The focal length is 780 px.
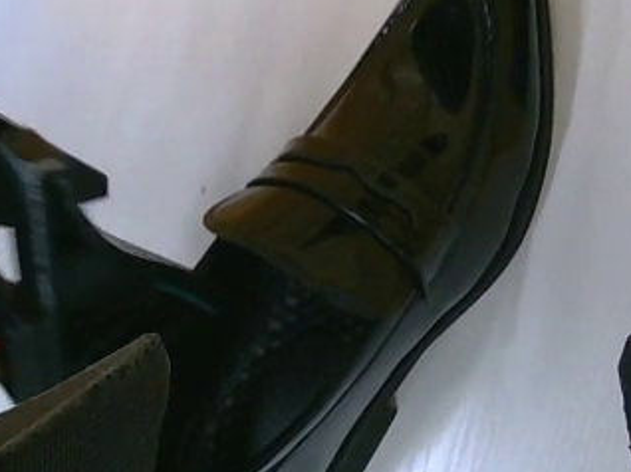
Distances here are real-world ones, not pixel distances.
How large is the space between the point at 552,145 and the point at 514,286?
0.065 m

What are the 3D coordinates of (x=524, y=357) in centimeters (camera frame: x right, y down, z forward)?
(9.1, 5.3, 32.8)

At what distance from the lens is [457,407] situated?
1.111 feet

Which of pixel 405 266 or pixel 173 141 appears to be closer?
pixel 405 266

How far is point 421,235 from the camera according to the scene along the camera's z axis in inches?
11.66

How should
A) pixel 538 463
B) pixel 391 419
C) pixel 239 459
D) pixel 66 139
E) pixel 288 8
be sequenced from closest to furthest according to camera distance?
1. pixel 239 459
2. pixel 538 463
3. pixel 391 419
4. pixel 288 8
5. pixel 66 139

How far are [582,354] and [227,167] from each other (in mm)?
207

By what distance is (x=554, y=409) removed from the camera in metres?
0.319

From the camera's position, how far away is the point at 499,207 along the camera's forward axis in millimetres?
319

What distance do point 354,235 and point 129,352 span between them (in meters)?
0.165

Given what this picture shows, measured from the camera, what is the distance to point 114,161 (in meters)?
0.456

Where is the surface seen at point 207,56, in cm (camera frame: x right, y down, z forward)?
(-5.9, -9.9, 43.9)

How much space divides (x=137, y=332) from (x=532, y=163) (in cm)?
17.7

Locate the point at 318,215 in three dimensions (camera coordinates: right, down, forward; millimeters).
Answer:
(2, -8, 297)

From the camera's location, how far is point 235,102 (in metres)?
0.425

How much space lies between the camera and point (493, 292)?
34.0 centimetres

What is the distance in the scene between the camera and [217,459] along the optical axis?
280 mm

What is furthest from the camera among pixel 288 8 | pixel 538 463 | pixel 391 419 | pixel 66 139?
pixel 66 139

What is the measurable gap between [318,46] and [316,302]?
6.70 inches

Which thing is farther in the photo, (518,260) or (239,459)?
(518,260)

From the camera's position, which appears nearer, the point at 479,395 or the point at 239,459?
the point at 239,459

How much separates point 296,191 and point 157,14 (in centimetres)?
21.0

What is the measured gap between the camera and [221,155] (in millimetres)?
422
